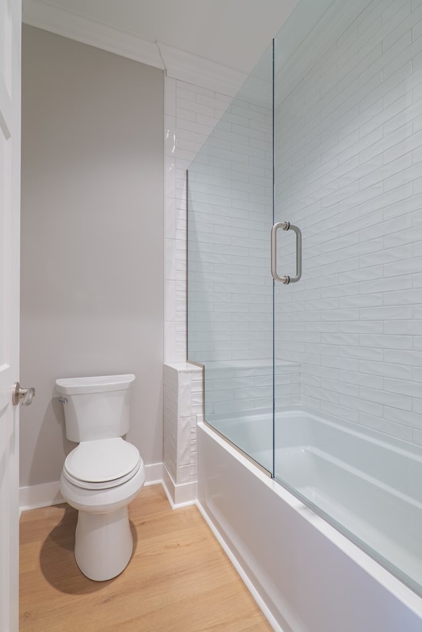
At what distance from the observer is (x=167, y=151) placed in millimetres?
2166

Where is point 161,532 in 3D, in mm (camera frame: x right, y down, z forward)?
(-249, 1097, 1633)

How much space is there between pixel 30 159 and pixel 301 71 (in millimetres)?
1528

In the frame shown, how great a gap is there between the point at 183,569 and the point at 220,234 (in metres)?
1.73

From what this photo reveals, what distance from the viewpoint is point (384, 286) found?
152 centimetres

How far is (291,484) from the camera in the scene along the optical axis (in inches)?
46.6

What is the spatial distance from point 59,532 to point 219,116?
9.11ft

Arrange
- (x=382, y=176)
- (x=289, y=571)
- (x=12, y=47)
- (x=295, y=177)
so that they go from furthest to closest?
(x=295, y=177) → (x=382, y=176) → (x=289, y=571) → (x=12, y=47)

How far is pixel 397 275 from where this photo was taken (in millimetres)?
1482

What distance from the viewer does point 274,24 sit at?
1.95 m

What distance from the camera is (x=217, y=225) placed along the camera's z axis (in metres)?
2.02

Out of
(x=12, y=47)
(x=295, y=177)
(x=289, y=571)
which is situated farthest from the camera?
(x=295, y=177)

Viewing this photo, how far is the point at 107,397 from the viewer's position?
180cm

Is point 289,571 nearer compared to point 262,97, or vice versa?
point 289,571

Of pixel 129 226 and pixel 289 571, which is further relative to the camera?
pixel 129 226

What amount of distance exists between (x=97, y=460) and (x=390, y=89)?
215 centimetres

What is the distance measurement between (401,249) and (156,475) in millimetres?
1939

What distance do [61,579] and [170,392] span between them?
0.98 meters

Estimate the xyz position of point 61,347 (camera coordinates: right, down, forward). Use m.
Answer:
(-0.88, 0.18, 1.89)

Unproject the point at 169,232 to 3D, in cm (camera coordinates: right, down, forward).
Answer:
(-28, -57, 217)

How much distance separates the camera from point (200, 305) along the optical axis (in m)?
2.12

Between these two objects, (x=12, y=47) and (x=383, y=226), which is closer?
(x=12, y=47)

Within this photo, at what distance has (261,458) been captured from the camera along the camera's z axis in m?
1.35
